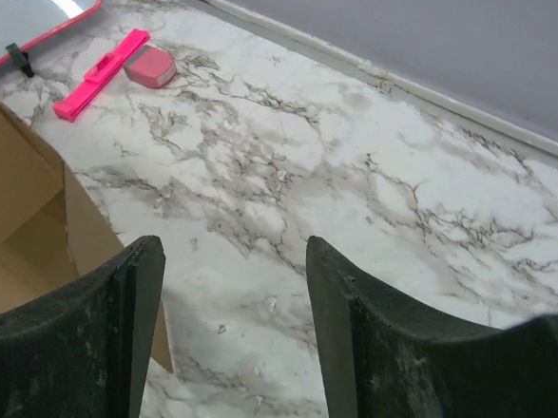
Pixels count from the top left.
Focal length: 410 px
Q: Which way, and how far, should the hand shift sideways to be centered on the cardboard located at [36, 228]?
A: left: 19.8 cm
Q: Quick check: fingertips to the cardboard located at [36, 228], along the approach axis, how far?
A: about 14.6 cm
